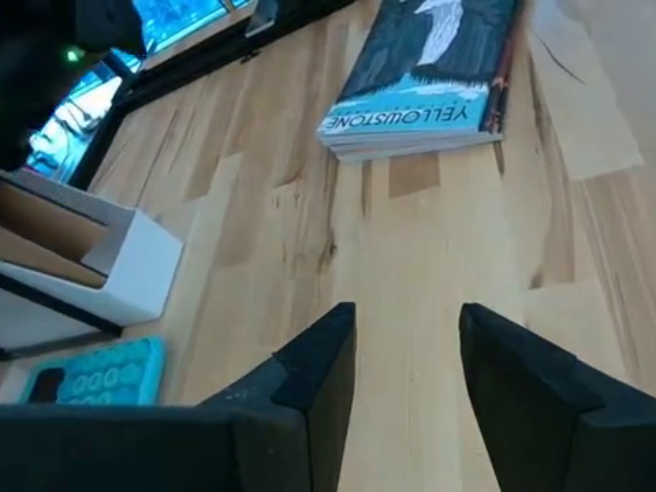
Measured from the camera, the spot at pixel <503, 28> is 37 centimetres away.
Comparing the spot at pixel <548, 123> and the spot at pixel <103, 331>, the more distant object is the spot at pixel <103, 331>.
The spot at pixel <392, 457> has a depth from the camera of 25 centimetres.
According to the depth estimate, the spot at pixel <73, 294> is 38 centimetres from the camera.
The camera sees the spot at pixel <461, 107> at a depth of 34 centimetres.
